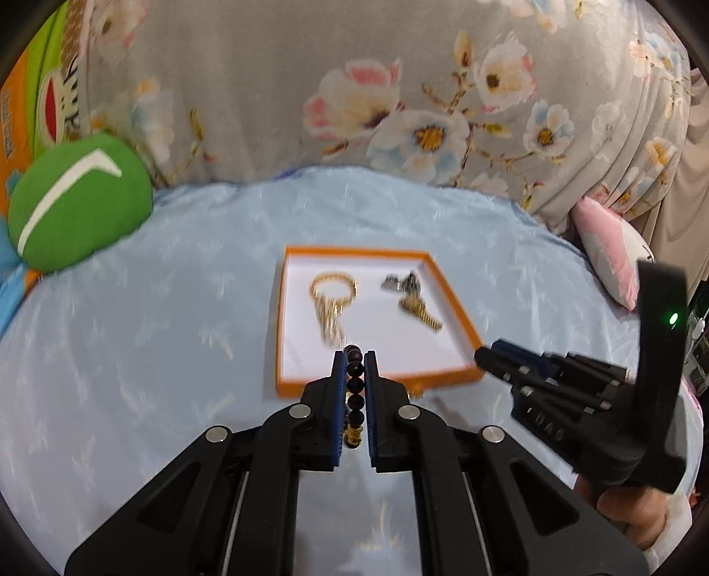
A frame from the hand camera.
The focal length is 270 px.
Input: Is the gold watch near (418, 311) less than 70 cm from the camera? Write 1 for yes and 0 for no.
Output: 1
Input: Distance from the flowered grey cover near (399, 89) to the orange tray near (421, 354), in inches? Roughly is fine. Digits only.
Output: 18
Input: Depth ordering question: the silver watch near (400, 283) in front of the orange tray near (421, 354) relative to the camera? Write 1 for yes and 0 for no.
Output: 0
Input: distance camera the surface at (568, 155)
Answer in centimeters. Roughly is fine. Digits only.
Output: 49
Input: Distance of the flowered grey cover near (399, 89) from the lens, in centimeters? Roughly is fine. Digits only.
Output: 41
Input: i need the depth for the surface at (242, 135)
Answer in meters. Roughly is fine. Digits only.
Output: 0.44
